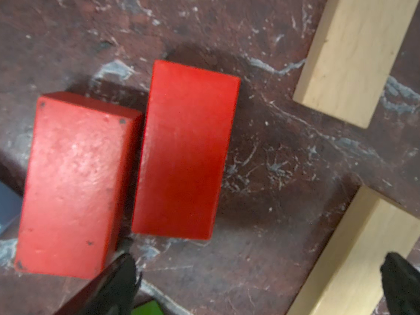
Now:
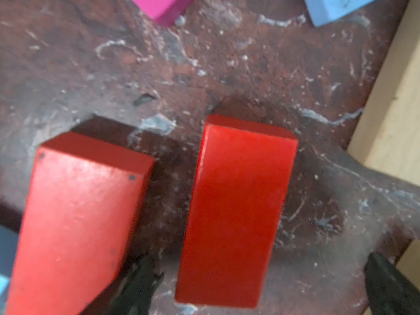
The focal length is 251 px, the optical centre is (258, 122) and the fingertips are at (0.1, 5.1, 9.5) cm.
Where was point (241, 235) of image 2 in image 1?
[192, 167]
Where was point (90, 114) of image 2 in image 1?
[53, 59]
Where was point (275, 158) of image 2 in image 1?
[219, 94]
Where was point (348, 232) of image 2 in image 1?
[299, 178]
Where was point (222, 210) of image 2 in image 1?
[173, 143]
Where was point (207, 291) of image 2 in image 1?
[162, 221]
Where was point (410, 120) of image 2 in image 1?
[341, 61]
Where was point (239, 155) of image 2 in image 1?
[186, 91]
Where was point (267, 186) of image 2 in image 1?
[213, 121]
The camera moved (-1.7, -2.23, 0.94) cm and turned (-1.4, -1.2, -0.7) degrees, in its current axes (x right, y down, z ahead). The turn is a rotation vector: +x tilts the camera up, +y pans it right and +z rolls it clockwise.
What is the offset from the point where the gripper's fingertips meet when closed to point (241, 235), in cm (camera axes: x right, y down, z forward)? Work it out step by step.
In image 1: (192, 167)
Lens distortion: small
With the camera's turn undone = (192, 167) rotated by (1.4, 1.2, 0.7) degrees = (197, 160)
Disparity in y = 160 - 235 = -75 px
Pixels from centre = 160 - 122 = 38 px
Depth = (focal length × move down - pixels from centre × move ahead) / disparity = (251 × (-2.23) - 38 × 0.94) / (-75) = (-559.73 - 35.72) / (-75) = -595.45 / (-75) = 7.9 cm
Right of the camera ≈ -0.5 cm
Down from the camera ≈ 3.3 cm
Offset = (right, down, depth) - fingertips = (-0.5, 3.3, 7.9) - (0.1, 5.1, 9.5) = (-0.6, -1.8, -1.6) cm
If I closed now, would that point be between the fingertips? no
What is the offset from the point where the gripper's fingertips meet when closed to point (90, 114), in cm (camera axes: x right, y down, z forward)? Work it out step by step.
In image 1: (53, 59)
Lens distortion: small
With the camera's turn undone = (53, 59) rotated by (1.4, 1.2, 0.7) degrees = (61, 51)
Disparity in y = 51 - 114 = -63 px
Pixels from centre = 51 - 122 = -71 px
Depth = (focal length × move down - pixels from centre × move ahead) / disparity = (251 × (-2.23) - (-71) × 0.94) / (-63) = (-559.73 - (-66.74)) / (-63) = -492.99 / (-63) = 7.8 cm
Right of the camera = (x - centre x) × depth / focal length = (90 - 258) × 7.8 / 251 = -5.2 cm
Down from the camera = (y - centre y) × depth / focal length = (114 - 122) × 7.8 / 251 = -0.2 cm
Offset = (right, down, depth) - fingertips = (-5.2, -0.2, 7.8) - (0.1, 5.1, 9.5) = (-5.3, -5.3, -1.7) cm
If I closed now, would that point be between the fingertips? no
